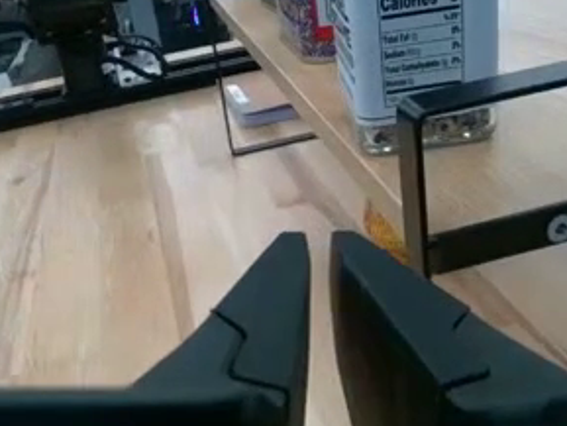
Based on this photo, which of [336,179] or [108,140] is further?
[108,140]

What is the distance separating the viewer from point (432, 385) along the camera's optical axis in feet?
0.21

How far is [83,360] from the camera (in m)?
0.36

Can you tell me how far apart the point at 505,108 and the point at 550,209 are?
62 millimetres

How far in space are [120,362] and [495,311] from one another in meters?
0.20

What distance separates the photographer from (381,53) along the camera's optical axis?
17.6cm

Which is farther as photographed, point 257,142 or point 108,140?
point 108,140

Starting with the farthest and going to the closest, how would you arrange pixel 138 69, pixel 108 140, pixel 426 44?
pixel 138 69, pixel 108 140, pixel 426 44

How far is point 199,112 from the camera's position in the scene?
669 millimetres

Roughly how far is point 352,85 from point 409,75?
1.8 centimetres

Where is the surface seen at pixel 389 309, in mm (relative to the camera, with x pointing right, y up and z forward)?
(13, -12, 79)

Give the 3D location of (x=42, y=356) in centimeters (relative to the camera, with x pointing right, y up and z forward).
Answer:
(-13.7, -8.1, 36.2)

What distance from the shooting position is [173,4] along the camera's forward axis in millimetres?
2573

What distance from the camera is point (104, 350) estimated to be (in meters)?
0.36

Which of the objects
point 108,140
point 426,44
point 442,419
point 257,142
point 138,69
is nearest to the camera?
point 442,419

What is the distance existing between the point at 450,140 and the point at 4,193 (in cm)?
47.8

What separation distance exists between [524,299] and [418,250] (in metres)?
0.22

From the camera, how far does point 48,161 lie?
61.3 cm

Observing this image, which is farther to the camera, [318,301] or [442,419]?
[318,301]

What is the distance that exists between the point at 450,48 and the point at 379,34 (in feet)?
0.07

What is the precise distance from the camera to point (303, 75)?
0.890 ft

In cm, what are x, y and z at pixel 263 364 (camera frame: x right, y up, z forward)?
(-0.2, -1.5, 6.5)

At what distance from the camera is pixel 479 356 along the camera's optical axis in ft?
0.22
